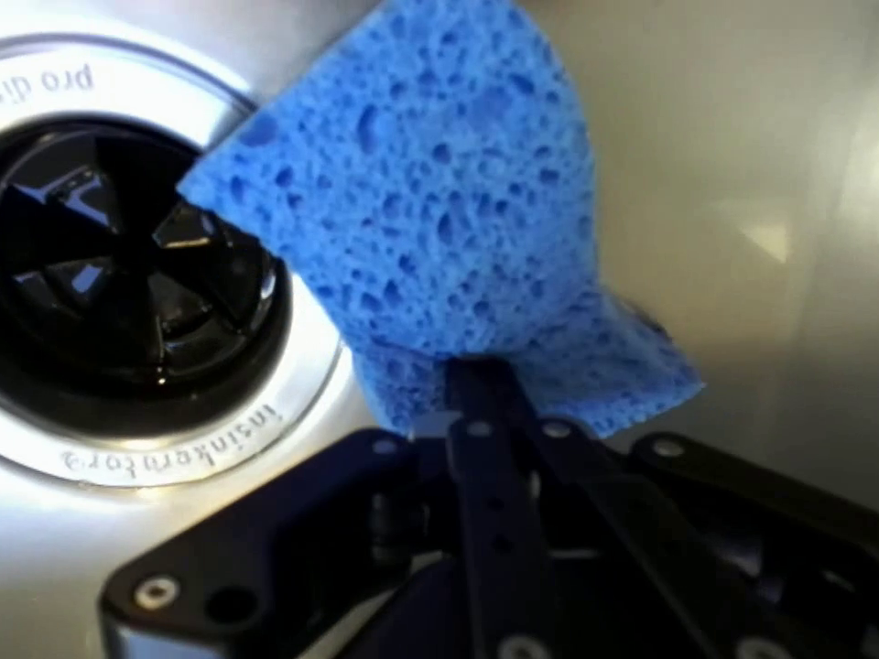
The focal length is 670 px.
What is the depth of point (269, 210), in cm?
14.1
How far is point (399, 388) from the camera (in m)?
0.163
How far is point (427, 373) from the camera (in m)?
0.162
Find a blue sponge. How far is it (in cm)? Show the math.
Location: (405, 175)
Edge pixels: (354, 356), (591, 152)
Apparent size = sqrt((591 - 354)**2 + (356 - 152)**2) = 313 px
Physical size ~ 6.8 cm
Distance = focal length * physical size / apparent size = 670 * 6.8 / 313 = 14.6 cm
